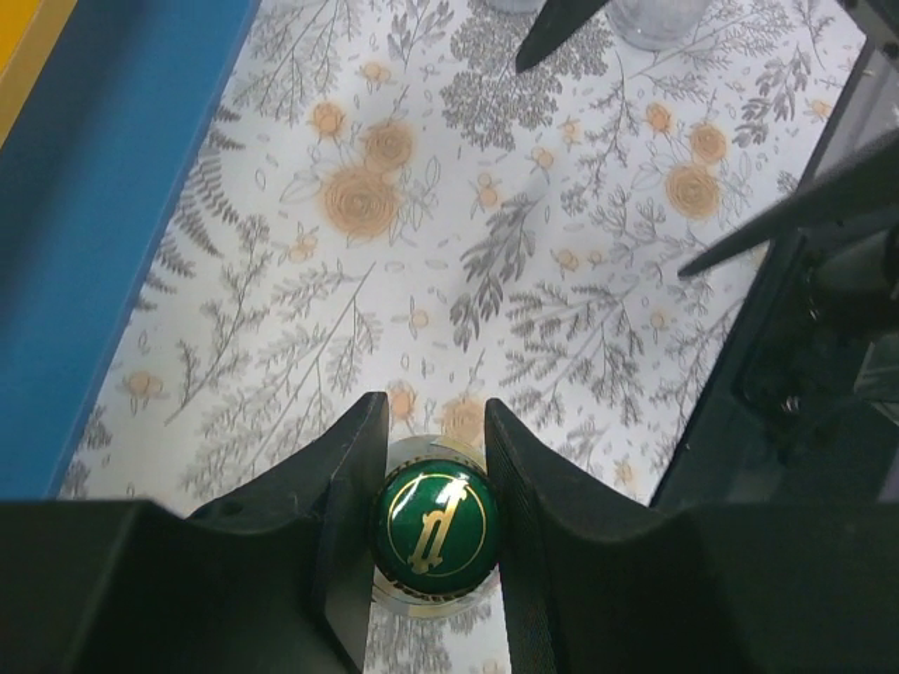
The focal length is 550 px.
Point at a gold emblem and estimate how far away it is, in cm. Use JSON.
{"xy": [438, 520], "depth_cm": 10.3}
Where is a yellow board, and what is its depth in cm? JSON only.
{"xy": [33, 24], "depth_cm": 16.2}
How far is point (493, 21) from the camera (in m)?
0.36
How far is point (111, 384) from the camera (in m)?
0.28
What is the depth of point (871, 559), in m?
0.03
